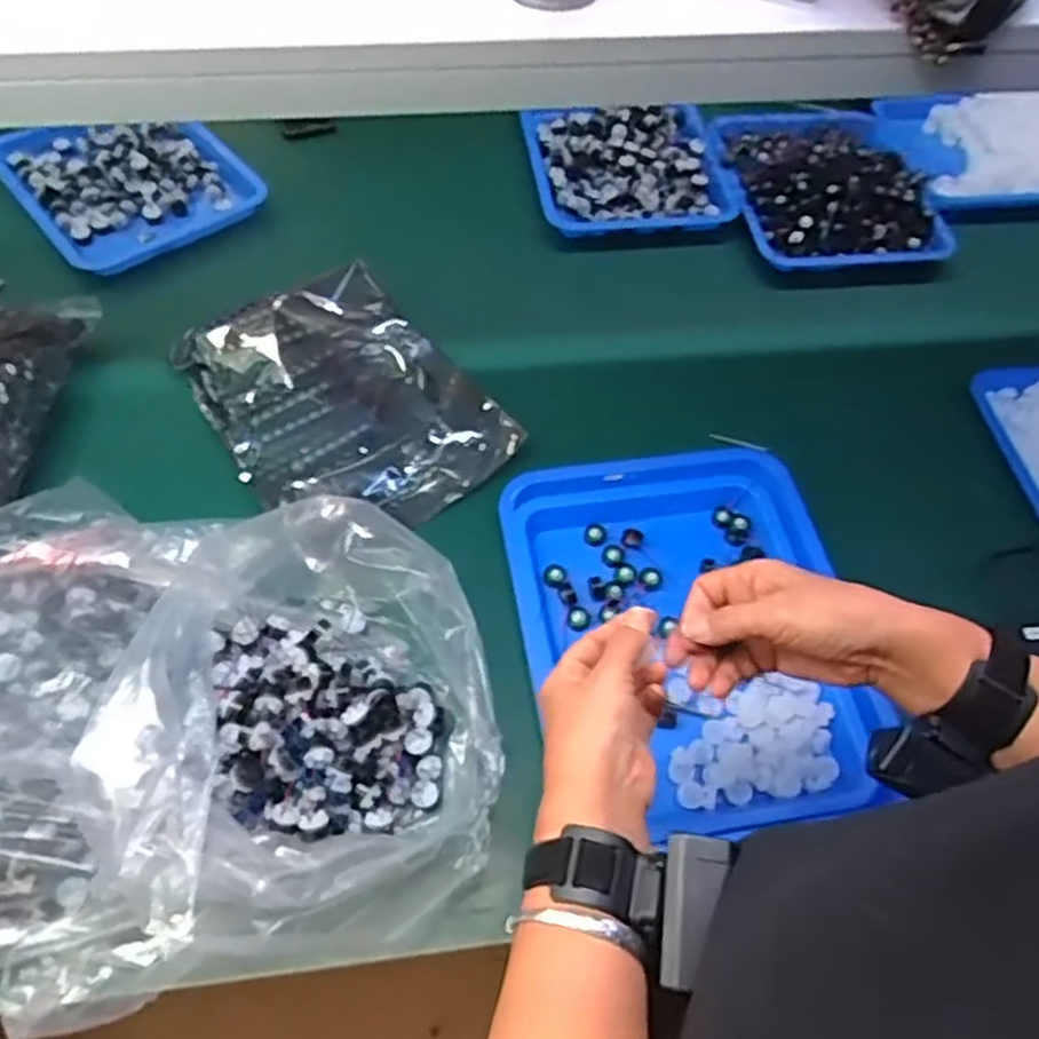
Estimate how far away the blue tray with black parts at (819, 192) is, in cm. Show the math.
Opposite edges: (713, 122), (952, 253)
Actual size ≈ 34.4 cm
Apparent size = √((952 − 713)² + (253 − 122)²) = 273 px
Focal length ≈ 830 px
Distance from the camera = focal length × actual size ÷ apparent size = 830 × 34.4 ÷ 273 = 104.6 cm
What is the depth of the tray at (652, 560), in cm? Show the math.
Opposite edges: (652, 456), (742, 836)
Actual size ≈ 35.1 cm
Apparent size = √((742 − 652)² + (836 − 456)²) = 391 px
Distance from the camera = focal length × actual size ÷ apparent size = 830 × 35.1 ÷ 391 = 74.5 cm
